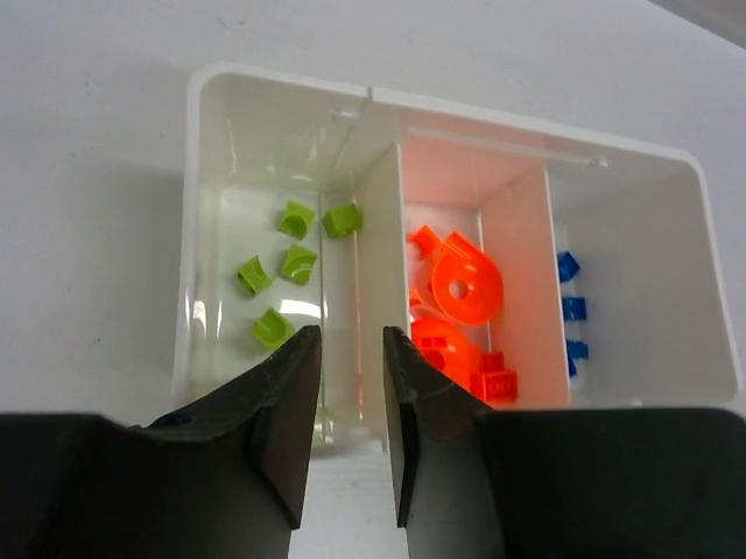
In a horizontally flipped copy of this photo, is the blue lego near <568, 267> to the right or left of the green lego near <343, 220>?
left
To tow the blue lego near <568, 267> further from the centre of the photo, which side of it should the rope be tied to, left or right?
right
